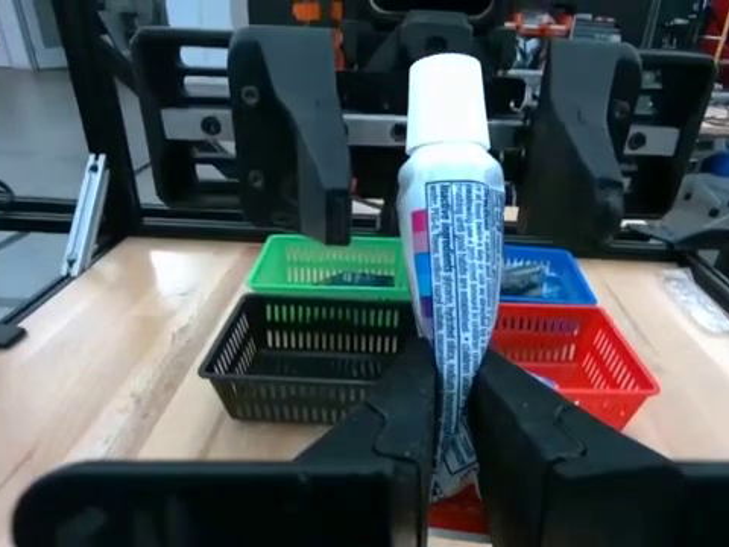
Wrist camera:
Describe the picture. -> A black robot gripper holds a tube with a white cap above a wooden table with green, black, blue and red plastic baskets, with more robotic equipment behind.
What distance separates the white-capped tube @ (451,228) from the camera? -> 0.094 m
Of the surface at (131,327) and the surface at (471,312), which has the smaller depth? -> The surface at (471,312)
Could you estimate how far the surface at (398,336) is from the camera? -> 0.423 m
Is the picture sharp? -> No, the picture is somewhat soft, with the gripper parts nearest the camera looking blurry.
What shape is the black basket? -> The black basket is roughly rectangular, with an open top and slotted sides.
